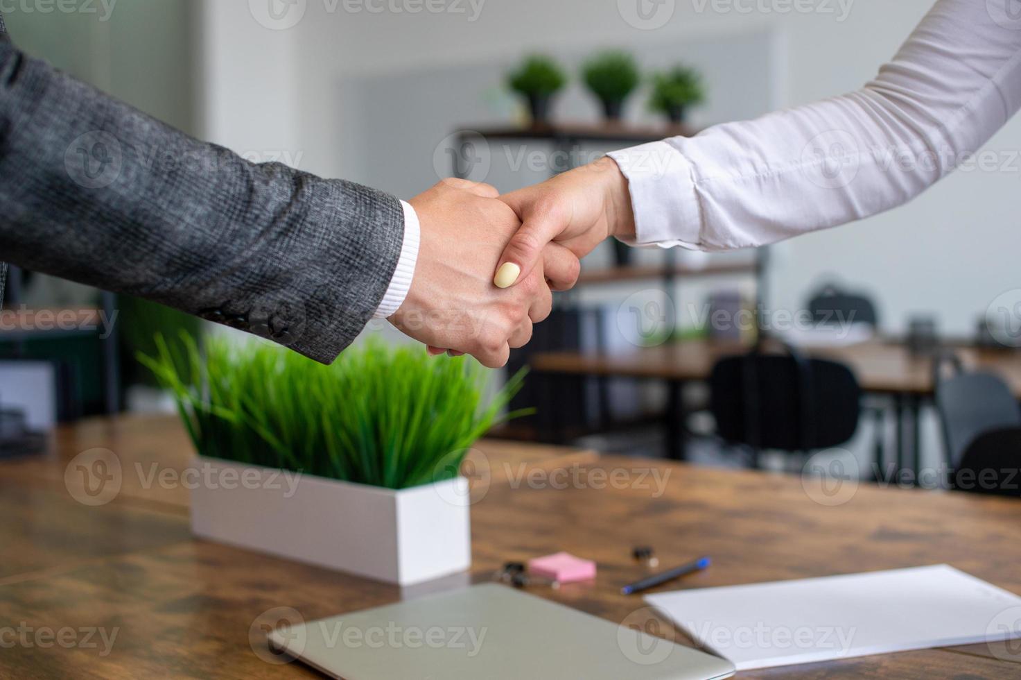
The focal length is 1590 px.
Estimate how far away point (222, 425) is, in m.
1.46
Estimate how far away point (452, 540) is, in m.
1.32
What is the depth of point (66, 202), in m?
1.06
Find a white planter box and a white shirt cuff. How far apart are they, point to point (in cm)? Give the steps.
White planter box: at (336, 520), depth ≈ 133.5 cm
White shirt cuff: at (403, 266), depth ≈ 124.1 cm
Difference in the image plane ≈ 21.9 cm
Depth difference = 133.5 - 124.1 = 9.4 cm
Total distance = sqrt(difference in the image plane^2 + depth difference^2) = sqrt(21.9^2 + 9.4^2) = 23.8 cm
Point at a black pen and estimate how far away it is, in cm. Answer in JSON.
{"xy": [666, 576], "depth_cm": 127.0}
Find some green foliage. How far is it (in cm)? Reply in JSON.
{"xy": [330, 410], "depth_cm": 136.1}
